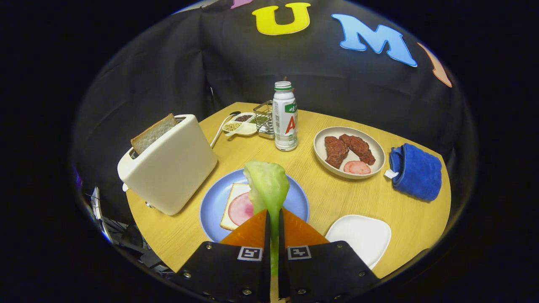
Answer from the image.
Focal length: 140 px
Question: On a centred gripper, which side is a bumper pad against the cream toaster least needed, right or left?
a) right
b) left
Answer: a

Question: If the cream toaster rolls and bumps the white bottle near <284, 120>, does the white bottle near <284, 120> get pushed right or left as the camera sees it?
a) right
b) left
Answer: a

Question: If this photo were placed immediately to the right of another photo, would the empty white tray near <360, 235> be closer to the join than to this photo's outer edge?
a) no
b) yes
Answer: a

